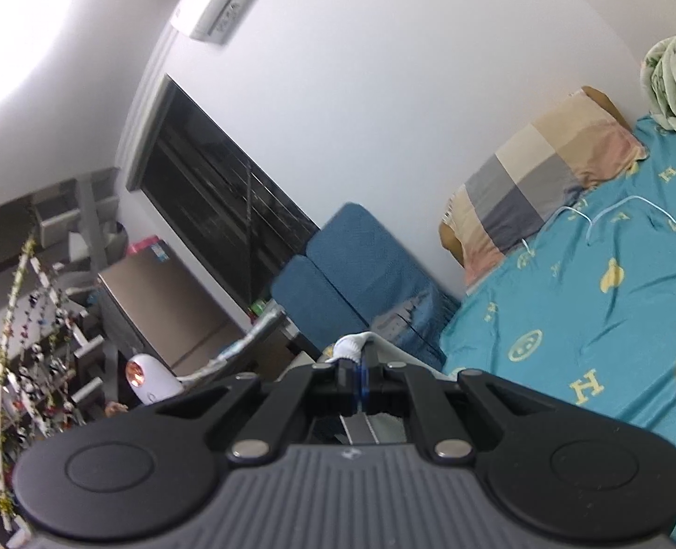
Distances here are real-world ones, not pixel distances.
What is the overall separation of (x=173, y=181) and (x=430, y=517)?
98.86 inches

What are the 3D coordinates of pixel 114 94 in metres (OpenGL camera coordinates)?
(-1.430, 1.113, -1.634)

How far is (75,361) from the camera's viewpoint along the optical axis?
68.39 inches

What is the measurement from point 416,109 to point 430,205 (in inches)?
16.16

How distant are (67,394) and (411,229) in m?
2.248

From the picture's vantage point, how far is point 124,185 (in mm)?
2284

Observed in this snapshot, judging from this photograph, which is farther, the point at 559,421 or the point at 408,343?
the point at 408,343

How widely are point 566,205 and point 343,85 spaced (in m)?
1.034

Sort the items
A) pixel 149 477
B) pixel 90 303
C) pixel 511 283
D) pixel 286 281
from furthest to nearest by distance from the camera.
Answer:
1. pixel 90 303
2. pixel 286 281
3. pixel 511 283
4. pixel 149 477

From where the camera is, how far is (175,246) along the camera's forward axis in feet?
7.660

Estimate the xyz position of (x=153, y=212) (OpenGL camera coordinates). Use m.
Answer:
(-1.402, 0.457, -2.338)

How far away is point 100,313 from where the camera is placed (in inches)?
82.23

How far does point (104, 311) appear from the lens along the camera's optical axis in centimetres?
203.2

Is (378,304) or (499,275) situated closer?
(499,275)

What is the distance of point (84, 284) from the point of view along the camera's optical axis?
2.107 metres

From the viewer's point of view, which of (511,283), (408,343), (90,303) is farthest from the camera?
(90,303)

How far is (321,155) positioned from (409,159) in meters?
0.418

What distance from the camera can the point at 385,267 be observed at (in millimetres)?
1563

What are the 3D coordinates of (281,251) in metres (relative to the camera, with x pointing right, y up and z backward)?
(-0.331, 0.132, -2.006)

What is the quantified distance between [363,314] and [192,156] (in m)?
1.459

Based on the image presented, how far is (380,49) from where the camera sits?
3.950ft

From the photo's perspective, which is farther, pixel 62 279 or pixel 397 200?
pixel 62 279

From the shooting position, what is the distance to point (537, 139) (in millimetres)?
937
